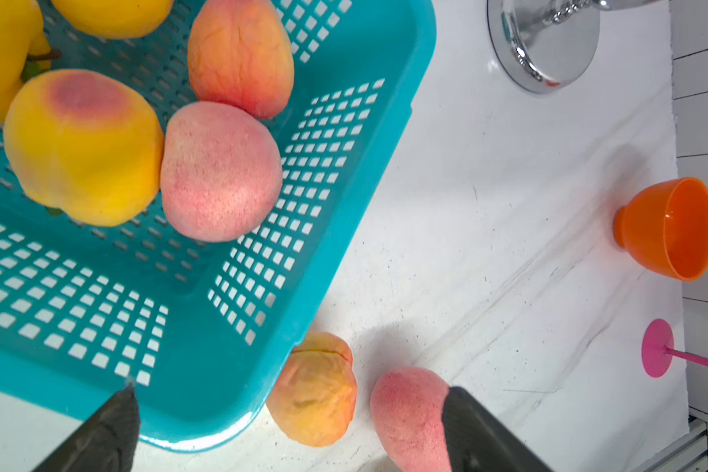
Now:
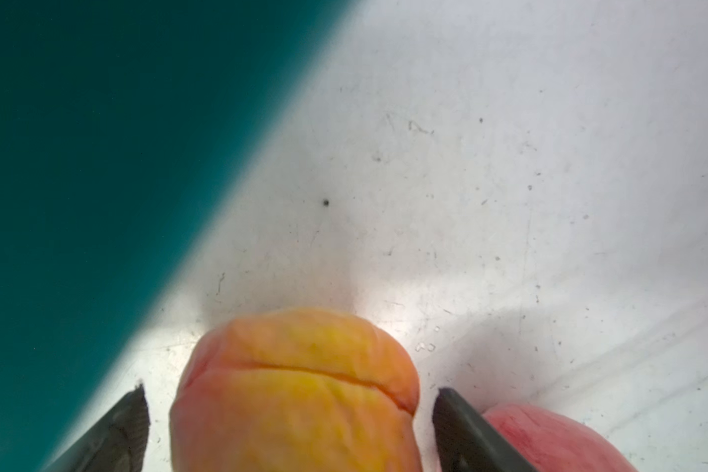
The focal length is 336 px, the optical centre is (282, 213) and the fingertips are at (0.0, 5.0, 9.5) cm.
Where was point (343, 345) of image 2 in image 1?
[323, 341]
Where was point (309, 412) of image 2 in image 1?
[315, 361]
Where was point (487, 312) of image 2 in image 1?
[381, 325]
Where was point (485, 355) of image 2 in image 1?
[384, 347]
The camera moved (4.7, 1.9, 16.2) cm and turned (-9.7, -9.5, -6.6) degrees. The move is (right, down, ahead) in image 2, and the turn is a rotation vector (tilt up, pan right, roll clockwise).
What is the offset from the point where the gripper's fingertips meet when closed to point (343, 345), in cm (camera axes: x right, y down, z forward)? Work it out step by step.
Match in image 1: (323, 341)
Lens distortion: small, but non-square pixels can throw off triangulation
Depth ≈ 8.7 cm
Right of the camera ≈ 1.6 cm
Down from the camera ≈ 3.2 cm
From the fingertips = (right, down, depth) − fingertips = (1.6, 3.2, 8.7) − (0.0, 5.0, 9.5) = (1.6, -1.8, -0.8) cm
Would closing now pinch that exact spot? no
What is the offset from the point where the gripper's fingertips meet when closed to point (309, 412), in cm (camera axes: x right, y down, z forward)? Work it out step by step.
Match in image 1: (315, 361)
Lens distortion: small, but non-square pixels can throw off triangulation
Depth ≈ 7.4 cm
Right of the camera ≈ 0.6 cm
Down from the camera ≈ 4.1 cm
From the fingertips = (right, down, depth) − fingertips = (0.6, 4.1, 7.4) − (0.0, 5.0, 9.5) = (0.6, -0.9, -2.1) cm
Would closing now pinch that exact spot? maybe
